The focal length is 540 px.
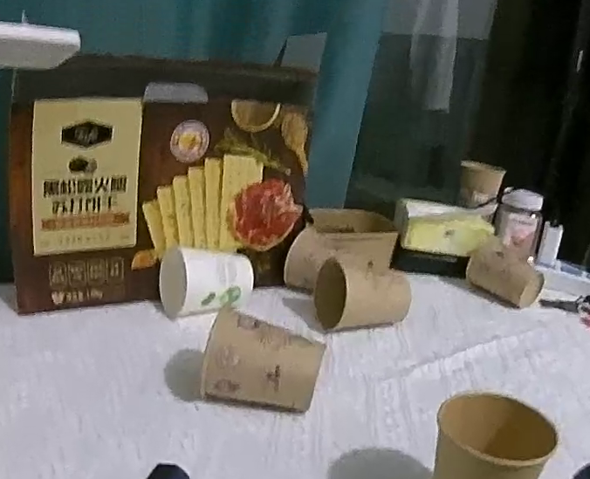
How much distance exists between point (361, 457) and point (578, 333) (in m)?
0.375

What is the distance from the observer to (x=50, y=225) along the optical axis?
0.498 m

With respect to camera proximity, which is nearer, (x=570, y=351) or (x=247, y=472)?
(x=247, y=472)

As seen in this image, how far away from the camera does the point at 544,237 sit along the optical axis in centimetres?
73.8

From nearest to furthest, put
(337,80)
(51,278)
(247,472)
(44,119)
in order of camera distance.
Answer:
1. (247,472)
2. (44,119)
3. (51,278)
4. (337,80)

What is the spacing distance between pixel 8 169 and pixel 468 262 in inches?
22.91

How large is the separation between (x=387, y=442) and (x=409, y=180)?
1312mm

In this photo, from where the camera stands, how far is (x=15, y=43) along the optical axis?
0.365m

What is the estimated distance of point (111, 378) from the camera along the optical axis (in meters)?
0.417

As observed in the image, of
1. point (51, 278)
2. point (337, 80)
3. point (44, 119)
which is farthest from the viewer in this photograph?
point (337, 80)

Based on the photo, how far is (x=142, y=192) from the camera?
53.4 cm

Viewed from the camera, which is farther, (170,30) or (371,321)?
(170,30)

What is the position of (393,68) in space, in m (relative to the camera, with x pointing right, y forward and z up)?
(0.284, 1.580, 0.533)

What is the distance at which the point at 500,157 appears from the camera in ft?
4.504

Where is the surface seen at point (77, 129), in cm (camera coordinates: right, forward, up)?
(-21.1, 48.4, 11.1)

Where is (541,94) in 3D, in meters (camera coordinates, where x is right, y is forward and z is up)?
(0.619, 1.260, 0.397)

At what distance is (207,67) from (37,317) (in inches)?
11.84

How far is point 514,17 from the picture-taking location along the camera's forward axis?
130.2 centimetres

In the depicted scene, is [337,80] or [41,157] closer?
[41,157]

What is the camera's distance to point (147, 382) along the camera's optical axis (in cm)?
41.6

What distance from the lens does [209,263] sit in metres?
0.535

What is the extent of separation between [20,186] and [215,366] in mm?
274

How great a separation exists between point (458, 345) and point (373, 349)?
0.308 ft
